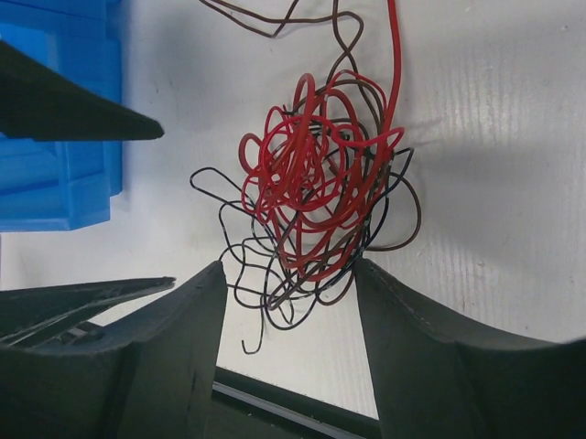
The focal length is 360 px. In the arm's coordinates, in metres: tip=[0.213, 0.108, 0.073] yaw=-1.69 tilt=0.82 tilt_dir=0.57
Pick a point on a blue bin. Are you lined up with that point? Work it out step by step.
Blue bin: at (39, 174)
Going straight down, the gripper lands at: (347, 234)
Error right in the picture ≈ -0.297 m
Error up in the picture ≈ 0.013 m
Picture right, in the arm's axes = (cos(yaw), sin(yaw)) = (cos(-1.69), sin(-1.69)) = (-0.119, -0.993)
Picture up, in the arm's axes = (-sin(yaw), cos(yaw)) = (0.993, -0.119)
Move = error right · picture right + error up · picture up = -0.297 · (-0.119, -0.993) + 0.013 · (0.993, -0.119) = (0.048, 0.293) m
Goal = tip + move = (0.213, 0.108) + (0.048, 0.293) = (0.261, 0.401) m
Distance to move = √(0.048² + 0.293²) = 0.297 m
Lined up (within 0.02 m)? 0.297 ≥ 0.02, so no
